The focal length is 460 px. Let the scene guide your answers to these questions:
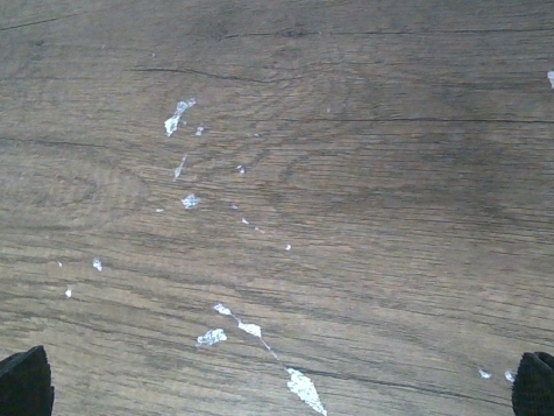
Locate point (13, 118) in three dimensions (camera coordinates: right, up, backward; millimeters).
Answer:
(-161, 55, -282)

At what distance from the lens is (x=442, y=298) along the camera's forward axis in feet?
0.590

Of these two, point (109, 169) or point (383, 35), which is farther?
point (109, 169)

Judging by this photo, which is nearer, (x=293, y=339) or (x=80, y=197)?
(x=293, y=339)

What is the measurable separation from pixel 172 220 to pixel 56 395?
0.143m

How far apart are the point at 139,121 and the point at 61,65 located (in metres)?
0.072

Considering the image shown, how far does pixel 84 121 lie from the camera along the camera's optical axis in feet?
0.857

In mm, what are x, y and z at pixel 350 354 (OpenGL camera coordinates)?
(31, -62, -189)

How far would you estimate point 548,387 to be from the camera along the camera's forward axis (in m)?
0.074

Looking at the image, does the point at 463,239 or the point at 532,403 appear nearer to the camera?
the point at 532,403

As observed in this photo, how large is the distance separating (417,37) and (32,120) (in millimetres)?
224

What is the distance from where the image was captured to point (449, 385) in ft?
0.571

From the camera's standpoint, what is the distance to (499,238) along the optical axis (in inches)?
6.92

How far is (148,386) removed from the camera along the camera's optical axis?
221mm

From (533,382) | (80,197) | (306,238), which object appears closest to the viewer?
(533,382)

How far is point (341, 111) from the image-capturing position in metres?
0.207

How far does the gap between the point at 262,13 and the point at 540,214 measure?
0.525 feet

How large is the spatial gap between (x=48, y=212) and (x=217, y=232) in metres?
0.109

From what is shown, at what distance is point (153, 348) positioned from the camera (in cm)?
22.3

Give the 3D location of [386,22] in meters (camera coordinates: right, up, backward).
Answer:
(0.050, 0.084, -0.206)

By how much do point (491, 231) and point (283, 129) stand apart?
0.335ft

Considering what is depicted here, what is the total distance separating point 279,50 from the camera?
224 mm

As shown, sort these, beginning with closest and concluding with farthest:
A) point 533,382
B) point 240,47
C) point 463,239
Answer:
1. point 533,382
2. point 463,239
3. point 240,47
